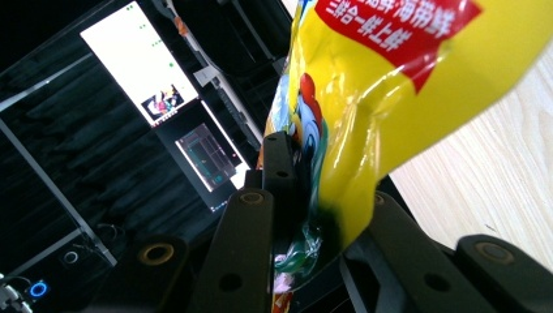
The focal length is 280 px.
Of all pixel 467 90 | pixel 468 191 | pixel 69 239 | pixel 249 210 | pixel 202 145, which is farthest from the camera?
pixel 69 239

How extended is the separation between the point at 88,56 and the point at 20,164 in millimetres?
952

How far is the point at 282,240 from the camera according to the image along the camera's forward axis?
0.09 metres

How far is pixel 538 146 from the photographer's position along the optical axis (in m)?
0.27

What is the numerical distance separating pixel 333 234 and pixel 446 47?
1.94 inches

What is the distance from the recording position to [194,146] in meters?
1.84

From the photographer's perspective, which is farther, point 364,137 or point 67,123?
point 67,123

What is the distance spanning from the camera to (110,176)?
7.110 feet

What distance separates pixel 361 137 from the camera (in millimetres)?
63

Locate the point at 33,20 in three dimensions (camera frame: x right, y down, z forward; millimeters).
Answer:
(-1046, -589, 1215)

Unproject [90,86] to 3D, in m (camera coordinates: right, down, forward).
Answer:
(-1.409, -0.531, 2.142)

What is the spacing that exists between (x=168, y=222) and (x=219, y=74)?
1333 millimetres

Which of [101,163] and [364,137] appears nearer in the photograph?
[364,137]

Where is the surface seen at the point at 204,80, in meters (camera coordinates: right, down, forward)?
(-0.371, -0.399, 1.479)

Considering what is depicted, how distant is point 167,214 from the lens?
2.22 meters

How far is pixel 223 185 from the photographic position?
185.3 centimetres

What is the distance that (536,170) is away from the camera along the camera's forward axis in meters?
0.29

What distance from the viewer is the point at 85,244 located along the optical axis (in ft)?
6.75

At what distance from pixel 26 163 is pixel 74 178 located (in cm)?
34.5

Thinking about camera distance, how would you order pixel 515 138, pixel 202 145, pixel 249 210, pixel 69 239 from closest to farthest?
pixel 249 210 → pixel 515 138 → pixel 202 145 → pixel 69 239

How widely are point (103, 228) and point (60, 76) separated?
3.968ft

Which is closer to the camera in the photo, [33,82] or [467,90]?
[467,90]

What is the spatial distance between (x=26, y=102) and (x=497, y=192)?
2831 mm
